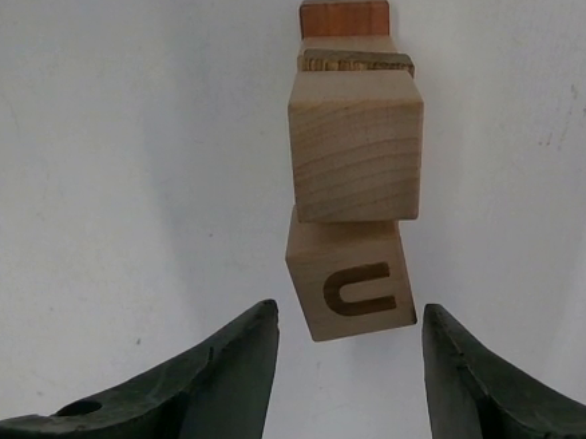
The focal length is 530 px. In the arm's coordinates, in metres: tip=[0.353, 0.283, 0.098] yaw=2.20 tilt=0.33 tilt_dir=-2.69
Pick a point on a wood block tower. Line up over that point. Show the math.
Wood block tower: pixel (355, 103)
Going straight down, the gripper lands at: (349, 312)
Gap right in the image ≈ 0.003 m
Gap up in the image ≈ 0.060 m
Image right, in the arm's axes = (cos(yaw), sin(yaw)) = (cos(2.20), sin(2.20)) = (-0.589, 0.808)
Image up, in the arm's axes = (-sin(yaw), cos(yaw)) = (-0.808, -0.589)
Move = gap right * image right + gap up * image up = 0.003 * (-0.589, 0.808) + 0.060 * (-0.808, -0.589) = (-0.050, -0.033) m
Goal = tip + move = (0.353, 0.283) + (-0.050, -0.033) = (0.303, 0.250) m
Distance to move = sqrt((-0.050)^2 + (-0.033)^2) = 0.060 m
Already lined up (within 0.02 m)? 0.060 >= 0.02, so no
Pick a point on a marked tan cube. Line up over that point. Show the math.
Marked tan cube: pixel (347, 267)
Going straight down, the gripper lands at: (349, 312)
Gap right in the image ≈ 0.000 m
Gap up in the image ≈ 0.021 m
Image right, in the arm's axes = (cos(yaw), sin(yaw)) = (cos(2.20), sin(2.20)) = (-0.589, 0.808)
Image up, in the arm's axes = (-sin(yaw), cos(yaw)) = (-0.808, -0.589)
Move = gap right * image right + gap up * image up = 0.000 * (-0.589, 0.808) + 0.021 * (-0.808, -0.589) = (-0.017, -0.012) m
Goal = tip + move = (0.353, 0.283) + (-0.017, -0.012) = (0.336, 0.271) m
Distance to move = sqrt((-0.017)^2 + (-0.012)^2) = 0.021 m
Already lined up (within 0.02 m)? 0.021 >= 0.02, so no
